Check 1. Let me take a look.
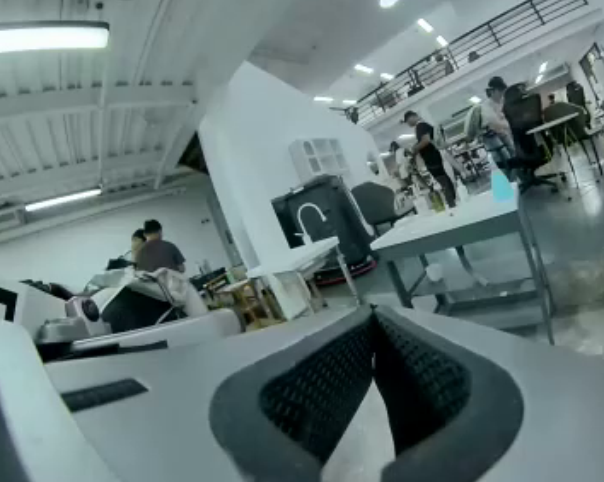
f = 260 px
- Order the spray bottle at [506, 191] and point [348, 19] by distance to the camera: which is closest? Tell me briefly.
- Going with the spray bottle at [506, 191].
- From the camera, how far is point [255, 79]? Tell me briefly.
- Roughly 12.0 feet.
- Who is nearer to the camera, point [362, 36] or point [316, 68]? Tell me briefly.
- Point [362, 36].
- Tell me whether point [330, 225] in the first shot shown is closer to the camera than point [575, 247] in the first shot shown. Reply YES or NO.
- NO
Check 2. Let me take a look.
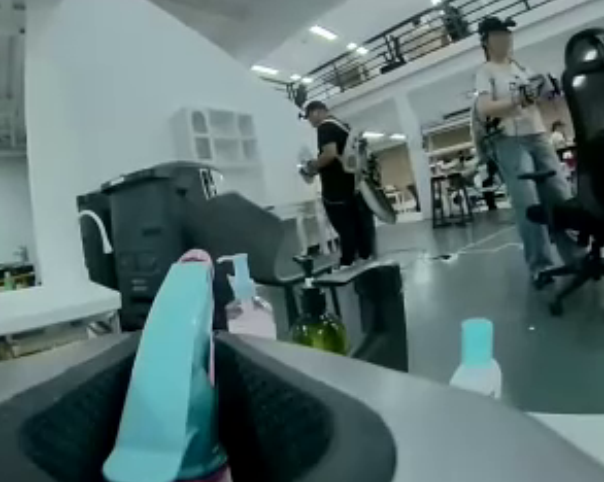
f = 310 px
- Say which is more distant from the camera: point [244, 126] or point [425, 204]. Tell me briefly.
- I'd go with point [425, 204].
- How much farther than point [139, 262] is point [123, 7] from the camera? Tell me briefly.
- 2.7 feet more distance.
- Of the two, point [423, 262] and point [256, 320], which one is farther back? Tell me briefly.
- Point [423, 262] is the farther one.
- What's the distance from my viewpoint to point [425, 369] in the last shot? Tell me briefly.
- It's 4.3 feet away.
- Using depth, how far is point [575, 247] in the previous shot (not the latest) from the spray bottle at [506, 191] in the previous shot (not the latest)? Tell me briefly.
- 2.4 feet or so.
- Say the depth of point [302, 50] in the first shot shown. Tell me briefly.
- Depth: 21.4 feet.
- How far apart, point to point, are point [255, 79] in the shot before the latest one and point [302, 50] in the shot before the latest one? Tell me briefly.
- Straight line: 14.1 feet.
